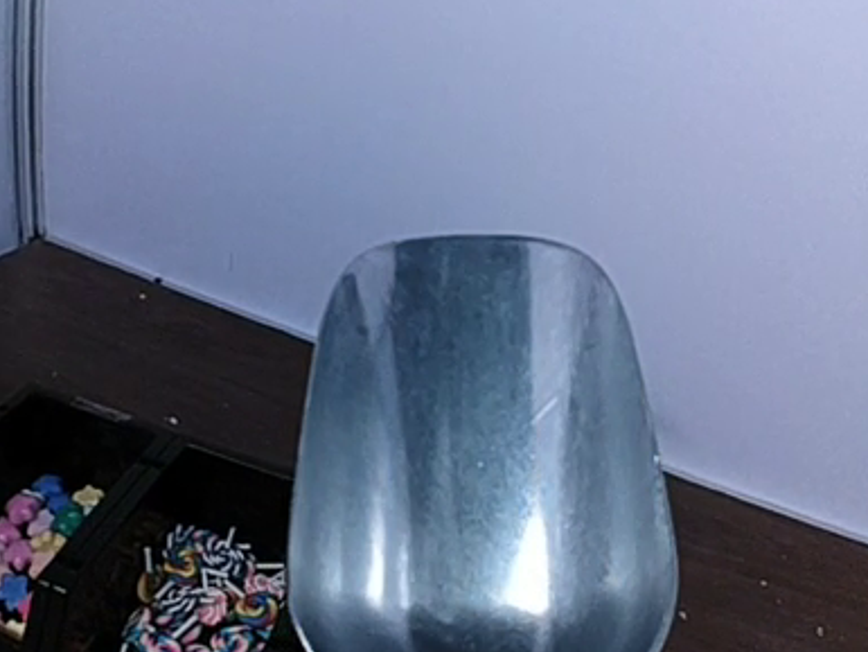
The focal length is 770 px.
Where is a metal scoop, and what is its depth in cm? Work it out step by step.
Location: (488, 578)
Edge pixels: (292, 587), (675, 563)
Size in the image = sqrt((675 - 292)**2 + (587 - 563)**2) = 384 px
Real size ~ 5.8 cm
Distance = focal length * real size / size in the image = 770 * 5.8 / 384 = 11.6 cm
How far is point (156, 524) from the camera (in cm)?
41.9
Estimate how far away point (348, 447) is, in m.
0.13
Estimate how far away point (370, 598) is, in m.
0.12
